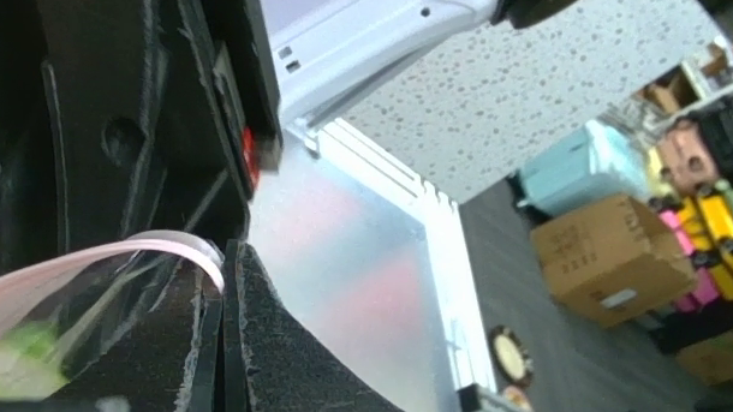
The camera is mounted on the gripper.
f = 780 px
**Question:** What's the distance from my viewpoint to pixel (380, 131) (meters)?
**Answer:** Somewhere near 2.719 m.

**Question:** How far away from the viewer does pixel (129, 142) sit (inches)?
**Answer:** 5.7 in.

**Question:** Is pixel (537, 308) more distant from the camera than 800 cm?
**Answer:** no

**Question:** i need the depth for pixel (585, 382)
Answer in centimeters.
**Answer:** Maybe 325.0 cm.

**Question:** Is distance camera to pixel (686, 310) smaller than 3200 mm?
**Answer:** no

